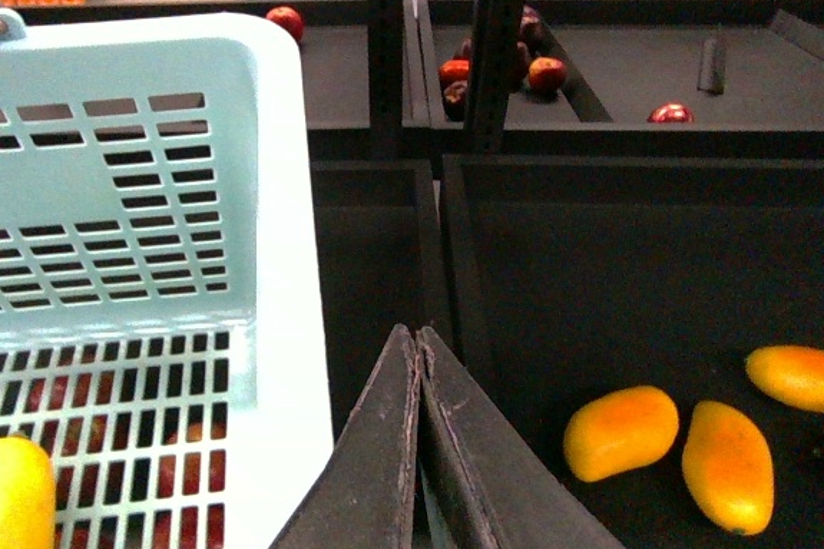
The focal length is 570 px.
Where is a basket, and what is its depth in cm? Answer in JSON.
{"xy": [112, 232], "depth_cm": 32.2}
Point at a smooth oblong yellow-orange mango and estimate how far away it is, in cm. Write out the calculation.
Pixel: (625, 430)
Opposite edges: (564, 448), (676, 414)
Size in pixels = sqrt((676 - 564)**2 + (448 - 414)**2) = 117 px
Real size ~ 10.9 cm
Distance = focal length * real size / size in pixels = 570 * 10.9 / 117 = 53.1 cm
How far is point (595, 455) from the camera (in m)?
0.494
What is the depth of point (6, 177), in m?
0.289
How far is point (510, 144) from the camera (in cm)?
92.6
